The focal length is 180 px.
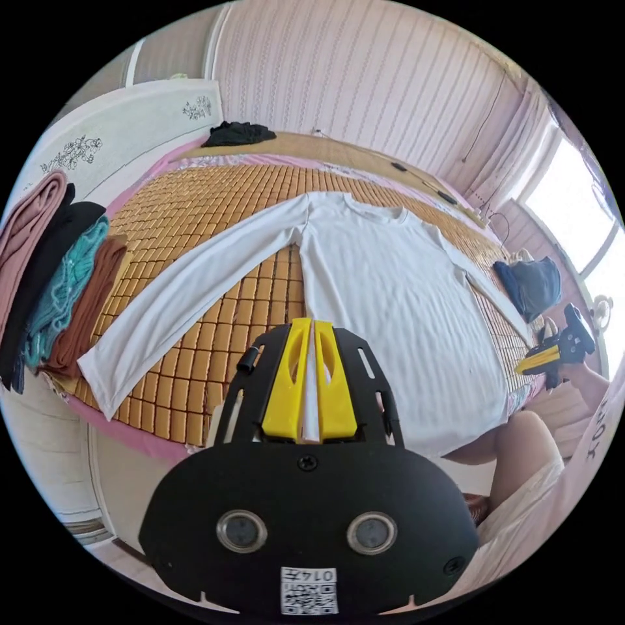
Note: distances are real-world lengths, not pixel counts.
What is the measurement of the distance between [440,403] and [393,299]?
22.6cm

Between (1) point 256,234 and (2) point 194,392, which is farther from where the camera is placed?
(1) point 256,234

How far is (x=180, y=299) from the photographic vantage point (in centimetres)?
27.1

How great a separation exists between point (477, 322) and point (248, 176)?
0.92 metres

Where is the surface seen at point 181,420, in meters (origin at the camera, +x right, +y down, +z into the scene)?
(-0.188, 0.144, 0.193)

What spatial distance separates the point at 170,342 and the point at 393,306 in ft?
1.34

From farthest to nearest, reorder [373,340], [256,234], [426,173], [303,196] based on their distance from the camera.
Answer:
1. [426,173]
2. [303,196]
3. [256,234]
4. [373,340]

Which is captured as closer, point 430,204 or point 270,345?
point 270,345

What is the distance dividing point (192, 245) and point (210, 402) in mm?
335

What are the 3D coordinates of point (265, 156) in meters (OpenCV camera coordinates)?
(-0.256, -0.820, 0.693)

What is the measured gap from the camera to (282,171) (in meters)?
0.60

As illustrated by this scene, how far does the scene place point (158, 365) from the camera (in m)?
0.22

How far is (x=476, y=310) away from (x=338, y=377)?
585 mm

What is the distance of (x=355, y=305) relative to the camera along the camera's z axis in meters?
0.33

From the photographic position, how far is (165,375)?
21.5 centimetres

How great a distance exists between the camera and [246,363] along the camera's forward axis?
0.08m

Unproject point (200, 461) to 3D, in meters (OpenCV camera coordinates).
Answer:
(-0.038, 0.047, 0.042)

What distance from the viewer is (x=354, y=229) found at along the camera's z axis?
17.95 inches

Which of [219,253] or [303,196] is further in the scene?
[303,196]

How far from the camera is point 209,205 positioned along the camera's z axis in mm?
419

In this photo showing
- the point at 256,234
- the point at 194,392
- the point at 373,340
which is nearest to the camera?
the point at 194,392

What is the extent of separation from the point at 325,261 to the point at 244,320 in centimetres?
20.3

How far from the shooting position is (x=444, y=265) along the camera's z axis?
0.49 m
